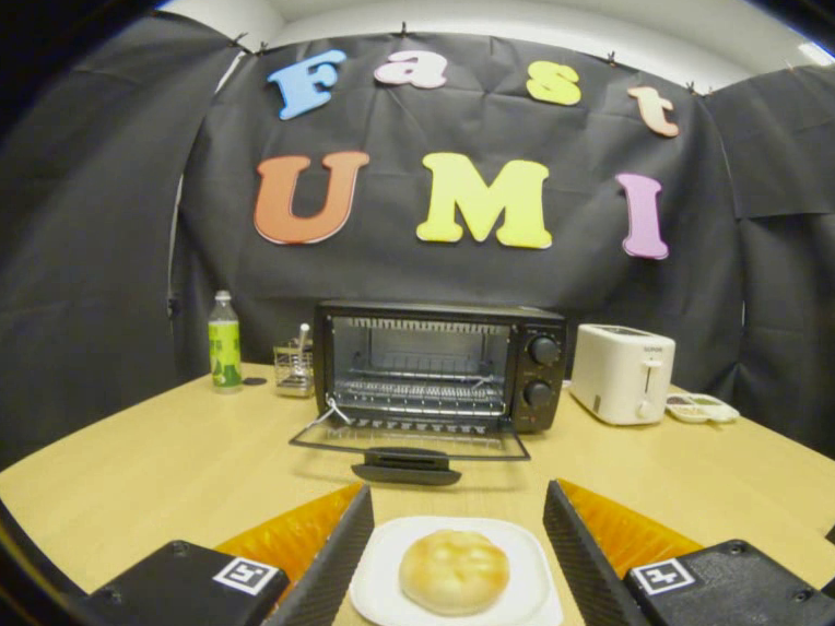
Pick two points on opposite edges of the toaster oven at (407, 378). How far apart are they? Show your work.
Actual span: about 32.9 cm
Edges: (313, 374), (560, 386)
Span in pixels = sqrt((560 - 313)^2 + (386 - 374)^2) = 247 px
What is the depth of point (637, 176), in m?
0.854
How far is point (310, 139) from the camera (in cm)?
75.9
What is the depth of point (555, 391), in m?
0.472
